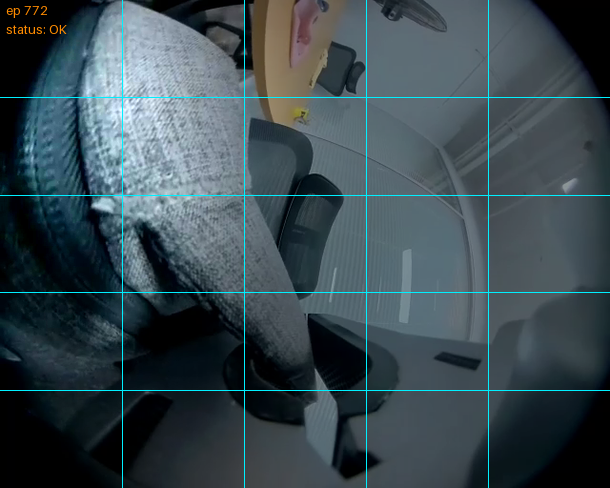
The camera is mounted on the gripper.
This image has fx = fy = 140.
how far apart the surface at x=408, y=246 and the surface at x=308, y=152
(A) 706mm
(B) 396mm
(A) 706mm

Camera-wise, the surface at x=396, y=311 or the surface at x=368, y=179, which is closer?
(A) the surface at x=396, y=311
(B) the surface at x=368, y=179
(A) the surface at x=396, y=311

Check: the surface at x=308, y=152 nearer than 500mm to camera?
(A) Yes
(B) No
(A) Yes

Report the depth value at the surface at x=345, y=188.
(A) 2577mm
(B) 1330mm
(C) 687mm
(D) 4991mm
(C) 687mm

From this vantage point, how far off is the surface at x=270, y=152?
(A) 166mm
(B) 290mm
(B) 290mm

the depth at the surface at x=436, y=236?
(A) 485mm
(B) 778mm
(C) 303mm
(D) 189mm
(B) 778mm

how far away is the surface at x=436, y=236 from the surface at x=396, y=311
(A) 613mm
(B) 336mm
(A) 613mm

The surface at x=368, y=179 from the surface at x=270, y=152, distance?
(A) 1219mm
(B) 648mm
(B) 648mm

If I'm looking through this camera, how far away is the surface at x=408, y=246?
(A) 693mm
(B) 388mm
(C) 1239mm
(A) 693mm

